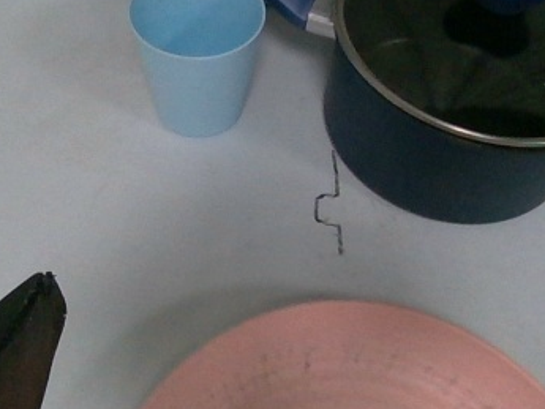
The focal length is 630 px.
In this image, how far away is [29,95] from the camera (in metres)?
0.409

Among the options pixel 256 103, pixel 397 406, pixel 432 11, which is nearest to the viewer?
pixel 397 406

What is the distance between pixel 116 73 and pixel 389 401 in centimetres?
27.0

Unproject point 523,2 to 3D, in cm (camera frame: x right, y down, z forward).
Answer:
(12.4, -10.0, 30.7)

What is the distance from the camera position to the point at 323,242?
0.369m

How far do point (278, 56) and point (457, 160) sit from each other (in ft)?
0.574

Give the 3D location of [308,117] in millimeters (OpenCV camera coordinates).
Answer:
(24, -58, 418)

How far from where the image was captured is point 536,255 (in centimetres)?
37.7

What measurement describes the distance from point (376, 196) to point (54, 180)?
0.643 ft

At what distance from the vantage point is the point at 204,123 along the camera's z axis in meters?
0.387

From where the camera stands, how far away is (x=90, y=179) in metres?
0.379

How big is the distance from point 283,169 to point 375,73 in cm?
9.9

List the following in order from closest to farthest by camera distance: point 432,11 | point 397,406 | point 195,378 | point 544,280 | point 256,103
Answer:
point 195,378 < point 397,406 < point 432,11 < point 544,280 < point 256,103

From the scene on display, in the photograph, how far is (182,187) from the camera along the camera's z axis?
0.382 metres

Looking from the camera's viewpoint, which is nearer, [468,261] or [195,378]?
[195,378]

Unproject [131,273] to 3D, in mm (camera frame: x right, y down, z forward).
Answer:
(-77, 38, 349)

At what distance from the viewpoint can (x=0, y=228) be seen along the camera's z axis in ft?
1.172

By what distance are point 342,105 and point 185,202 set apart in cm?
10.9

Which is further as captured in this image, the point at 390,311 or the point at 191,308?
the point at 191,308

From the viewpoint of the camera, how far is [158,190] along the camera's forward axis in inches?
14.94

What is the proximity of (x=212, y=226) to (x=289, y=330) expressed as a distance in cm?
8.7

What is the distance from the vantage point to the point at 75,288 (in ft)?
1.122

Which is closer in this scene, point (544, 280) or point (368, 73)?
point (368, 73)
